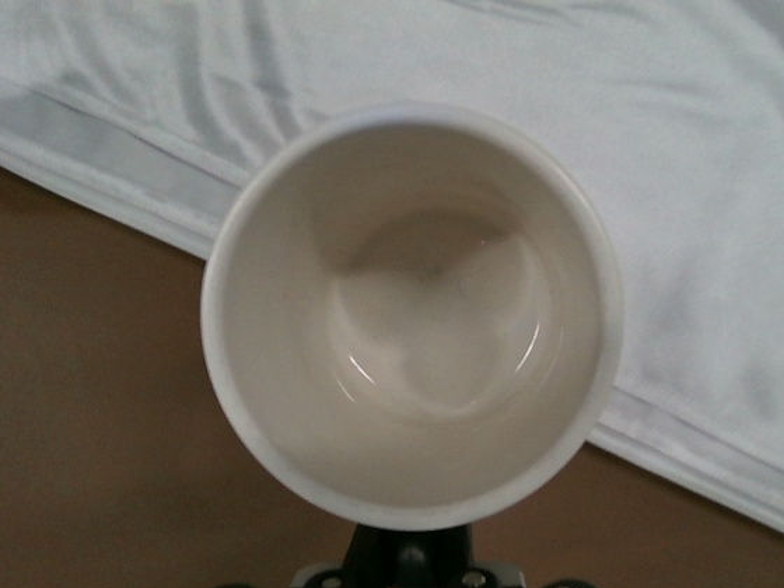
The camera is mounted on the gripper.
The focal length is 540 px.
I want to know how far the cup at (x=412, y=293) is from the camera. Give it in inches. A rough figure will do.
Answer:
7 inches.
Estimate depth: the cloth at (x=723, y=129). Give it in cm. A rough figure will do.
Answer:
27 centimetres.
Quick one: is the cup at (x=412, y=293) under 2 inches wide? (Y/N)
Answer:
N.
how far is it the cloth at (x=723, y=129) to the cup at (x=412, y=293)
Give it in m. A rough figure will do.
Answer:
0.20 metres.
